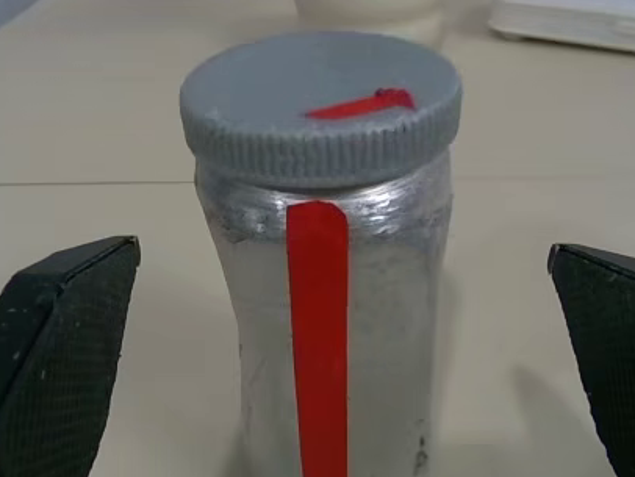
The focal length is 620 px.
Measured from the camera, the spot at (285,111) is 9 cm away.
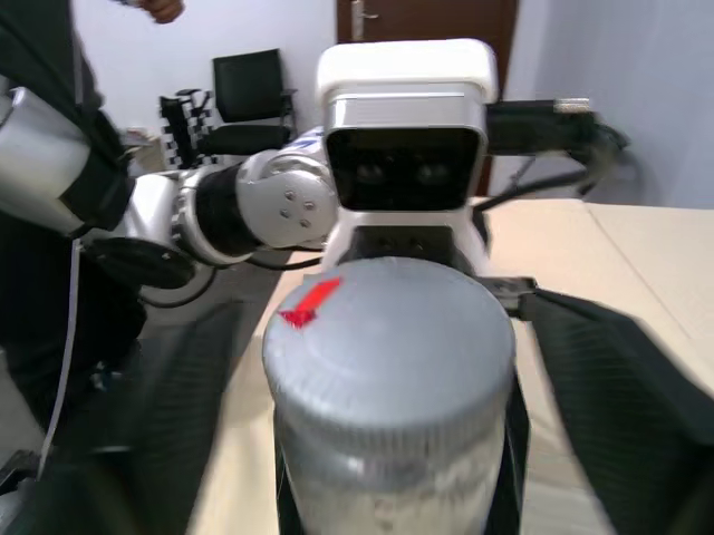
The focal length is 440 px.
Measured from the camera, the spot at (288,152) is 25 cm away.
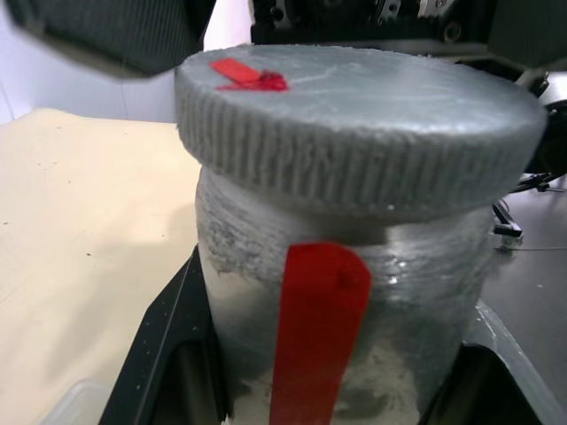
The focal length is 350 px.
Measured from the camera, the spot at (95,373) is 23 cm away.
